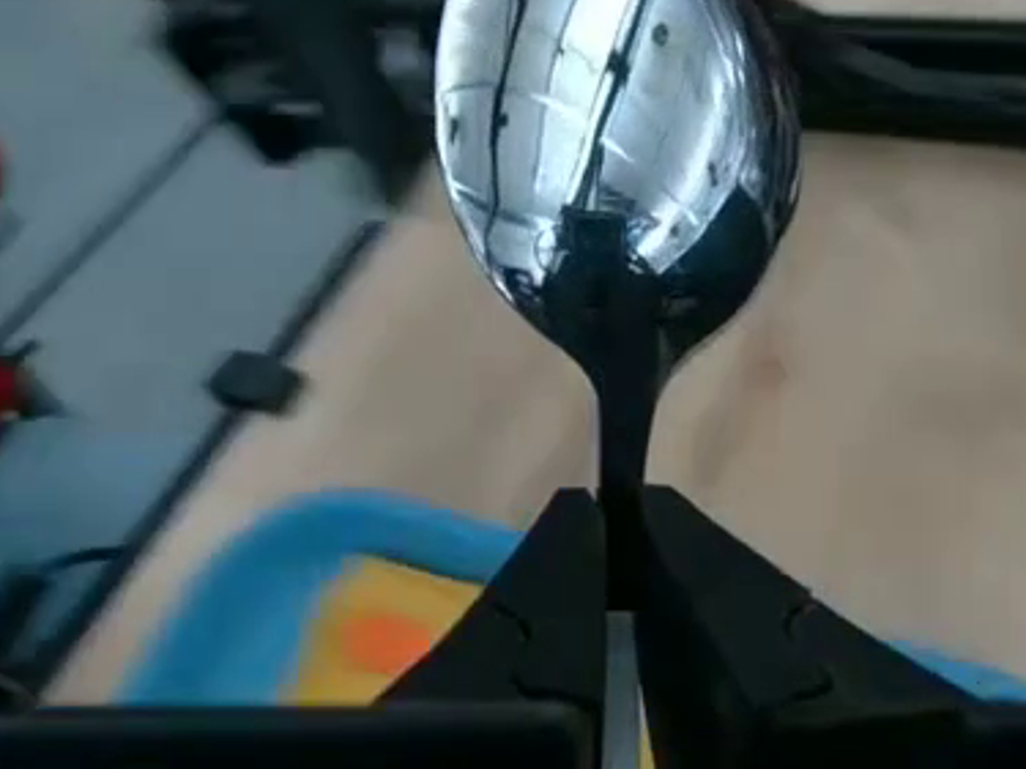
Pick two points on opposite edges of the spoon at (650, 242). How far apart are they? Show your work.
Actual span ≈ 3.8 cm
Edges: (469, 242), (778, 242)
Span in pixels = 778 - 469 = 309 px
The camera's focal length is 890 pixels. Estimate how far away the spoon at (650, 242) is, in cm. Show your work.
Distance from the camera = focal length · actual span / span in pixels = 890 · 3.8 / 309 = 10.9 cm
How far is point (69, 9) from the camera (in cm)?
315.8
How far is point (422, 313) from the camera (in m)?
0.459
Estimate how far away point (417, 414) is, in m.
0.417
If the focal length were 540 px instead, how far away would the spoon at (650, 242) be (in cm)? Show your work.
Distance from the camera = focal length · actual span / span in pixels = 540 · 3.8 / 309 = 6.6 cm
